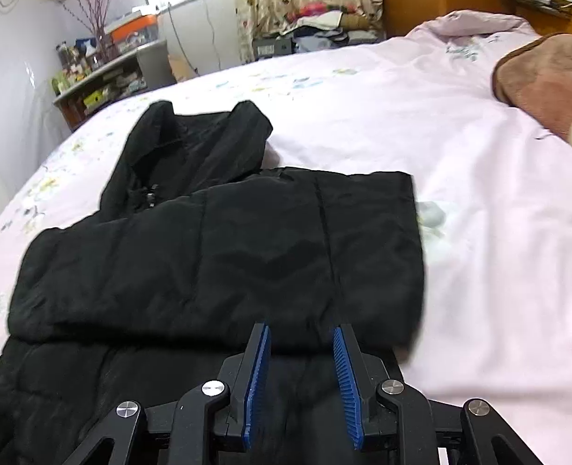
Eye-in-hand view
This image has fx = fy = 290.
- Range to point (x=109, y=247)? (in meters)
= 0.236
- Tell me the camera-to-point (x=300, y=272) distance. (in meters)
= 0.188
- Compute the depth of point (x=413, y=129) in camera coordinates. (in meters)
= 0.389
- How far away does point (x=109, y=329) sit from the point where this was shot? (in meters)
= 0.193
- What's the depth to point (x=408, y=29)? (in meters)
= 1.167
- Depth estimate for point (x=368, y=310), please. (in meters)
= 0.172
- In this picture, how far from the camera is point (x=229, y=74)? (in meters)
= 0.885
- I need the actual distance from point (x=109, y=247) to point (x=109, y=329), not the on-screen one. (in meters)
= 0.080
